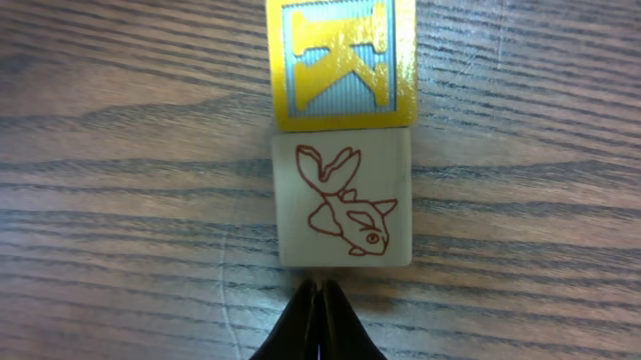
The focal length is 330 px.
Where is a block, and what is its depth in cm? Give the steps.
Position in the image: (342, 169)
Opposite edges: (341, 131), (343, 266)
Apparent size = sqrt((343 - 341)**2 + (266 - 131)**2) = 135 px
Physical size ~ 3.0 cm
Depth = focal length * physical size / apparent size = 330 * 3.0 / 135 = 7.3 cm
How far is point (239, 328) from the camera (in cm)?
11.3
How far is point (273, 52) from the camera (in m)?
0.067
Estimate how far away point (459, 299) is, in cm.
10.2
